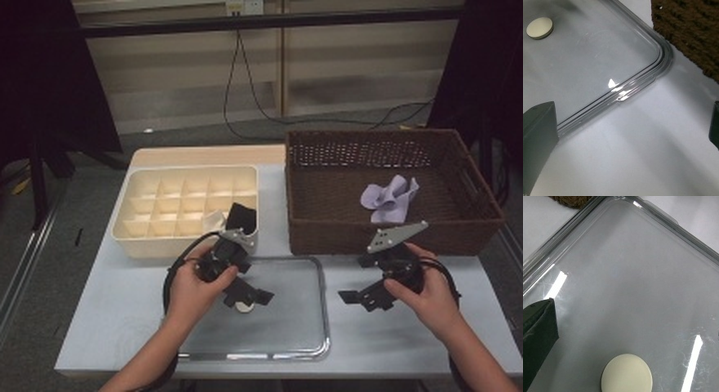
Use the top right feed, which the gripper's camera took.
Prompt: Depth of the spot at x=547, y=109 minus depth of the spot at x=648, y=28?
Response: About -0.124 m.

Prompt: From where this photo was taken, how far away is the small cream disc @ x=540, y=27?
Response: Depth: 0.224 m.

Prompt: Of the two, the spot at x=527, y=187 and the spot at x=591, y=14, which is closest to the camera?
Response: It looks like the spot at x=527, y=187 is nearer.

